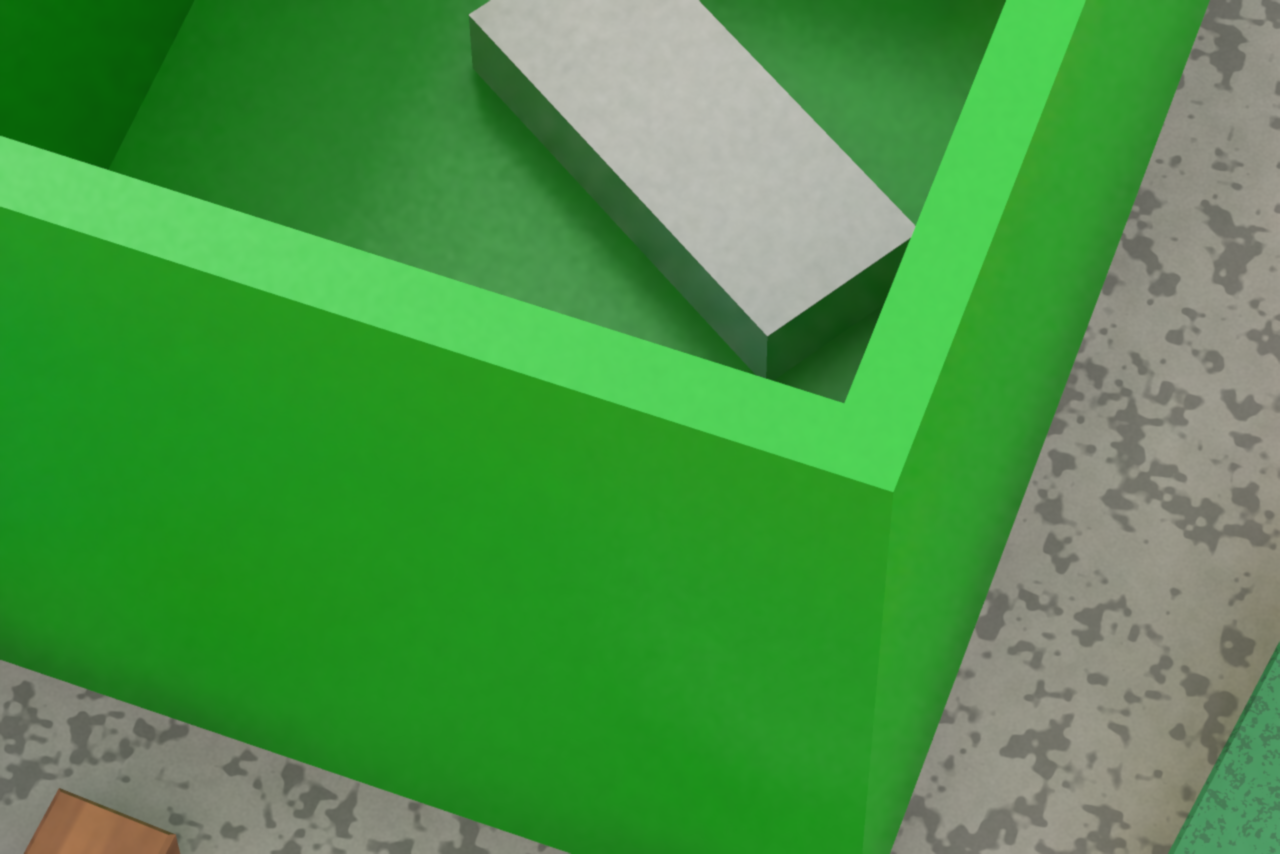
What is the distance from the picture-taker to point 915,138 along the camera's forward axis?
86.6 cm

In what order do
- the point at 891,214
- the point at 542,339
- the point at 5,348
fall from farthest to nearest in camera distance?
1. the point at 891,214
2. the point at 5,348
3. the point at 542,339

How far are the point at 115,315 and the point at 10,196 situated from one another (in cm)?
2.7

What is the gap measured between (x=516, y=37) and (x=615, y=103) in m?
0.02

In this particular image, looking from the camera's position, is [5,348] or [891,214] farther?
[891,214]

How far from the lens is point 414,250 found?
2.804 feet

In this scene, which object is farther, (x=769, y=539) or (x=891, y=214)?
(x=891, y=214)

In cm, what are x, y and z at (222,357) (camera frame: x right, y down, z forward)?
(-6.4, -1.1, 67.9)

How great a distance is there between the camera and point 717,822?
0.76m

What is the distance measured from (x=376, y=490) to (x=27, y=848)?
124 millimetres

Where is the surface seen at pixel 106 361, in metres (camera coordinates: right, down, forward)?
(-0.083, -0.010, 0.695)

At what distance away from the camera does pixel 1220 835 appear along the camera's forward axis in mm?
755

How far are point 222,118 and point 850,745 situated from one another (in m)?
0.22

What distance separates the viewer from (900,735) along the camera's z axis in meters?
0.75

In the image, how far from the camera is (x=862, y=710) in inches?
27.68

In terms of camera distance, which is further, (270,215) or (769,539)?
(270,215)

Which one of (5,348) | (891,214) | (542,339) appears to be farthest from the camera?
(891,214)

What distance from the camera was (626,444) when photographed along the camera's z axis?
0.66 meters

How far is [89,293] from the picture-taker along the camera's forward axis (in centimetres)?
67.7

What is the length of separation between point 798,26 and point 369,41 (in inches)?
3.33

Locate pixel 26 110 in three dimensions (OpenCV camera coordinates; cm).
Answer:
(-11.1, -5.7, 80.8)

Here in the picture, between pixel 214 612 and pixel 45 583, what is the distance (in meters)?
0.04

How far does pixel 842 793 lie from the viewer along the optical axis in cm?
73.2
